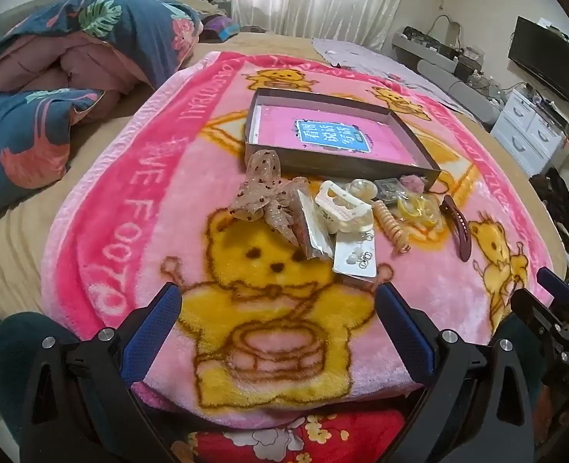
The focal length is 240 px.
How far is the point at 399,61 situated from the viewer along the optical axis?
2154mm

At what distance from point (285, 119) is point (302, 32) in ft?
8.322

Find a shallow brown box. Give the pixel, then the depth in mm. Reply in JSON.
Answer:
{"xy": [354, 166], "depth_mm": 297}

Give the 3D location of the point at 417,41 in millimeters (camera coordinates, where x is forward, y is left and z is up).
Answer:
(1810, -1651, 2254)

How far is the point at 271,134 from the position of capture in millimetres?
359

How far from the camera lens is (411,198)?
0.906 ft

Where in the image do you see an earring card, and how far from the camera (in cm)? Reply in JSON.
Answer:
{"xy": [356, 259], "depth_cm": 21.2}

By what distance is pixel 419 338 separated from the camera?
2.73 inches

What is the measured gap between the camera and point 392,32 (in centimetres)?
192.7

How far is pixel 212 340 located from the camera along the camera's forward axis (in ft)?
0.579

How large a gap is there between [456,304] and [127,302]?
34.7cm

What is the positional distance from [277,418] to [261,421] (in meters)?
0.016

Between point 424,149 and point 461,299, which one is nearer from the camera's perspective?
point 461,299

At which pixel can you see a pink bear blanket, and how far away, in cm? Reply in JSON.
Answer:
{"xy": [154, 207], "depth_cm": 24.5}

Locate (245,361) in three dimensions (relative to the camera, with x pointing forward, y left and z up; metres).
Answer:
(0.174, 0.031, -0.108)

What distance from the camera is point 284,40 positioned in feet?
3.590

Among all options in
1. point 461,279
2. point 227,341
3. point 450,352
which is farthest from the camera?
point 461,279

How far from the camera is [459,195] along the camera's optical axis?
346mm

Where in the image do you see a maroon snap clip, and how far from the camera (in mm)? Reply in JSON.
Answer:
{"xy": [458, 226], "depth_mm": 270}

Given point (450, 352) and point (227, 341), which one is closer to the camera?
point (450, 352)

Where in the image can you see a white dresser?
[531, 130]

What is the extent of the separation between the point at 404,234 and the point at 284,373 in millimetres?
185

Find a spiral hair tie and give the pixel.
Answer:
(390,224)
